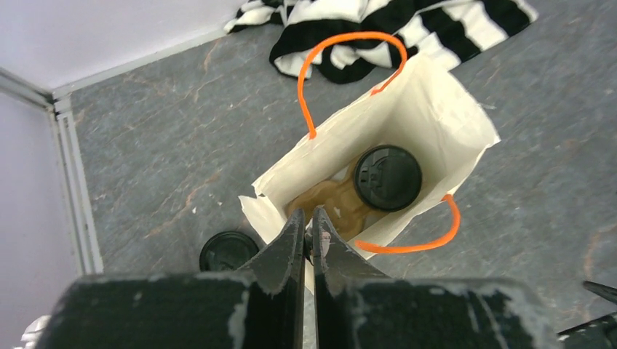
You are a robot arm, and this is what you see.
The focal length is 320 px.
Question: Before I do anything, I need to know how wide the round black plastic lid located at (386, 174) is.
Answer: 8.7 cm

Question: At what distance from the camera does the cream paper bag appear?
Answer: 36.4 cm

